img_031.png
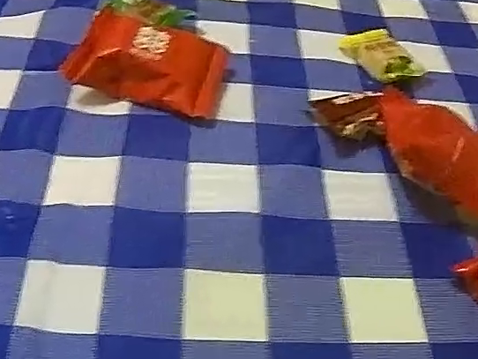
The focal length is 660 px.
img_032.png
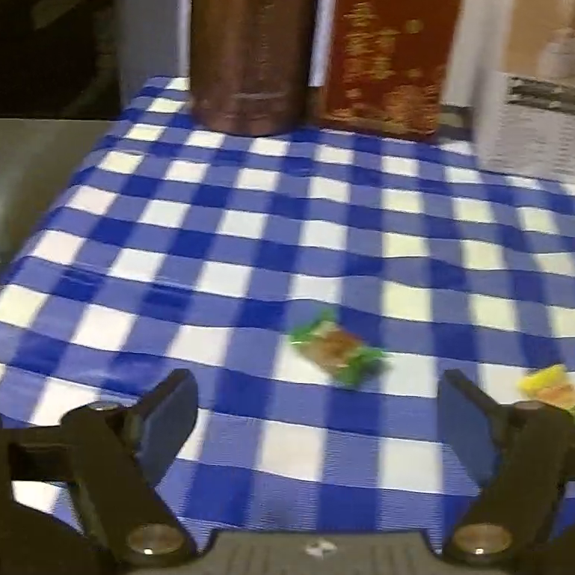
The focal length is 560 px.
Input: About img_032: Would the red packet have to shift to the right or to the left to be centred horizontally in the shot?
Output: Left
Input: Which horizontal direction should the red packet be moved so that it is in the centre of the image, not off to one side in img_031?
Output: Right
